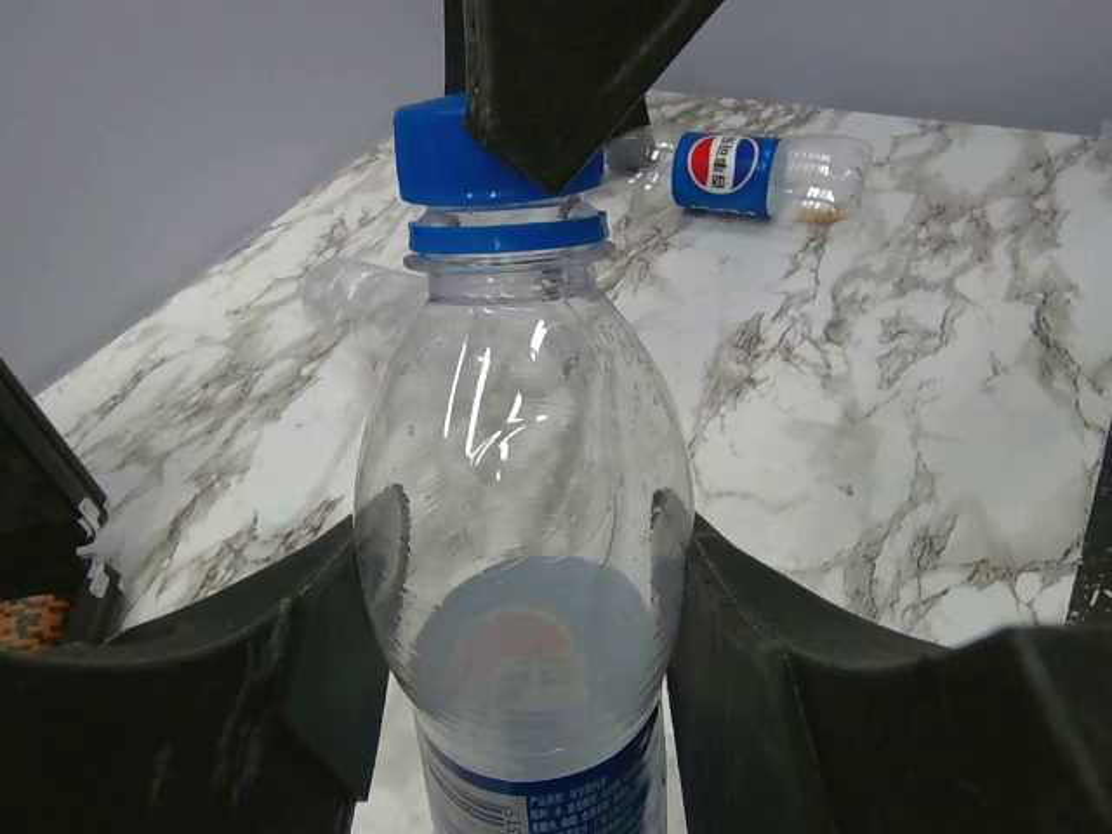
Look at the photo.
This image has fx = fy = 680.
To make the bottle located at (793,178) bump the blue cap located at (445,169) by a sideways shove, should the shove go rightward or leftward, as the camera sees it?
leftward
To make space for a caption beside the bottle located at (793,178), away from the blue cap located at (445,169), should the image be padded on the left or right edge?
right
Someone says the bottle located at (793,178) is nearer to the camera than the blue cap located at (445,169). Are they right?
no
